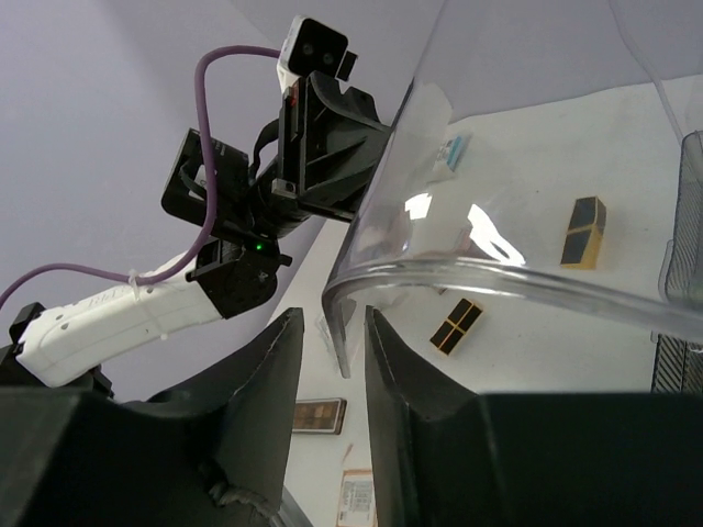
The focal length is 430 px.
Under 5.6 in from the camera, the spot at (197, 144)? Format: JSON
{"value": false}

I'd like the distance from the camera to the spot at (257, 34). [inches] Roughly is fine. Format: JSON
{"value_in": 34}

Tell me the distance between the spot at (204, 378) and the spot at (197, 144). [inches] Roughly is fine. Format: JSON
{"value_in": 11}

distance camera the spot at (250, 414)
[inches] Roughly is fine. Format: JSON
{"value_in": 3}

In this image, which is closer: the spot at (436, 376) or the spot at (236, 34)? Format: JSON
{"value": "spot at (436, 376)"}

